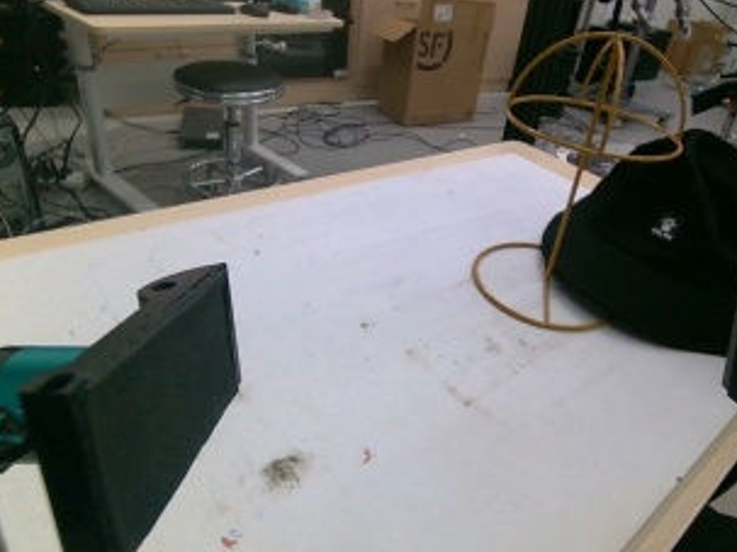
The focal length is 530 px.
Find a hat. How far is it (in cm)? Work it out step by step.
Pixel: (657, 241)
Edge pixels: (620, 326), (730, 143)
Size in the image = √((730 - 620)² + (326 - 143)²) = 214 px
Actual size ≈ 22.6 cm
Distance from the camera = focal length · actual size / size in the image = 530 · 22.6 / 214 = 56.0 cm
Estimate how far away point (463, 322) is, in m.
0.495
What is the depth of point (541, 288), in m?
0.562
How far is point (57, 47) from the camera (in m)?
2.232
